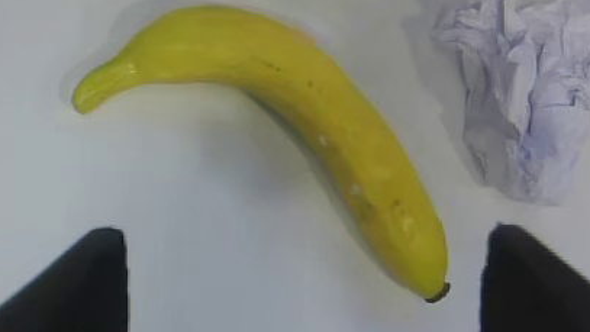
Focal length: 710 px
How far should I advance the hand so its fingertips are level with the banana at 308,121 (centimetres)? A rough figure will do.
20 centimetres
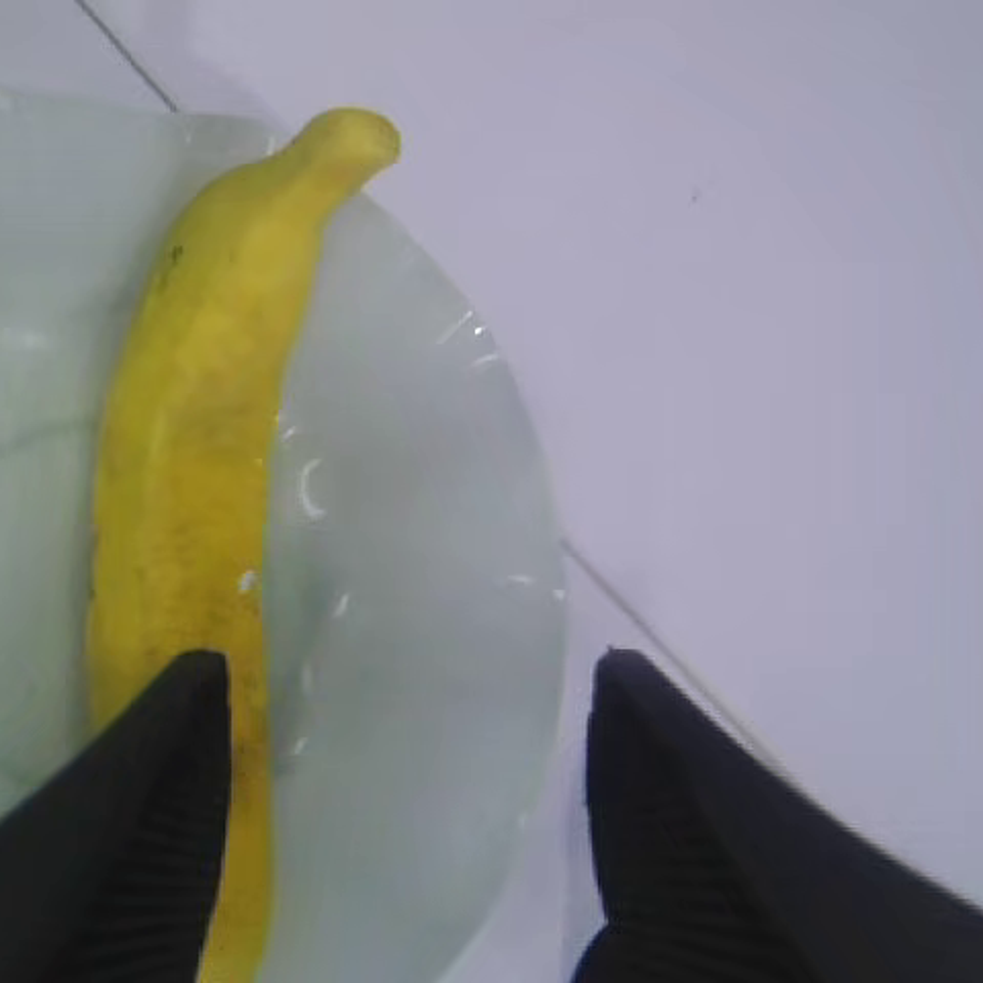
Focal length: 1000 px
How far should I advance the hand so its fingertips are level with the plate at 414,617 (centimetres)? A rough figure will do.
14 centimetres
